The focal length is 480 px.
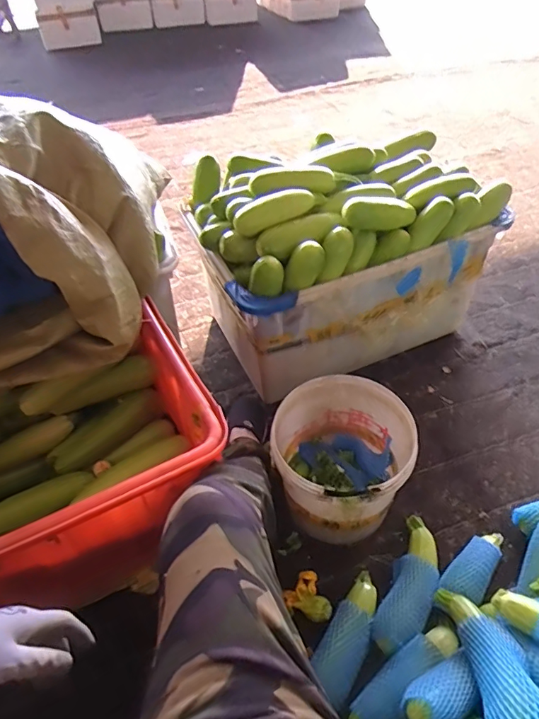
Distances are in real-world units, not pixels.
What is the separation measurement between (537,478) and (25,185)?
1118 mm

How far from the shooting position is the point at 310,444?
104.4 cm

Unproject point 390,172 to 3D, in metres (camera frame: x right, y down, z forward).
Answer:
(0.276, -0.425, 1.090)

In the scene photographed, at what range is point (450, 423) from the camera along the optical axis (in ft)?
3.766

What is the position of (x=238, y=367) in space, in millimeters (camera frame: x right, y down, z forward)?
(-84, 22, 1305)

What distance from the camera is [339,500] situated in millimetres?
817

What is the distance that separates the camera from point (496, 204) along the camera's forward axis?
1.089m

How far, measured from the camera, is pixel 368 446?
1027mm

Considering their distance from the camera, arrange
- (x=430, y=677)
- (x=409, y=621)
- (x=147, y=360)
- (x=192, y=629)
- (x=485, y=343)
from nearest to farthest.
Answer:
(x=192, y=629) < (x=430, y=677) < (x=409, y=621) < (x=147, y=360) < (x=485, y=343)

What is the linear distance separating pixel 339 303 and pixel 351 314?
0.054 meters

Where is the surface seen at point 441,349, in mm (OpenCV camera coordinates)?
(469, -28, 1310)

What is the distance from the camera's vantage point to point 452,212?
1.019 m

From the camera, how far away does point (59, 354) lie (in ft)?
2.488

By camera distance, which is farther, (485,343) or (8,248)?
(485,343)

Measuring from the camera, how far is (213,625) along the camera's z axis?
0.494m

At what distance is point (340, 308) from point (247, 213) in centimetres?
27.2

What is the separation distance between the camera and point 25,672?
451 mm

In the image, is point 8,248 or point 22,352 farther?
point 8,248

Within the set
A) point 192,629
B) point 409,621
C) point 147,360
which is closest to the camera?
point 192,629

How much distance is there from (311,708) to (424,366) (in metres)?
0.932

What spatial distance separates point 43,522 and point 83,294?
0.324 meters

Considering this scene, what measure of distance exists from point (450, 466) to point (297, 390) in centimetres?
41.3

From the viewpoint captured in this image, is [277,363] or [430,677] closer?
[430,677]
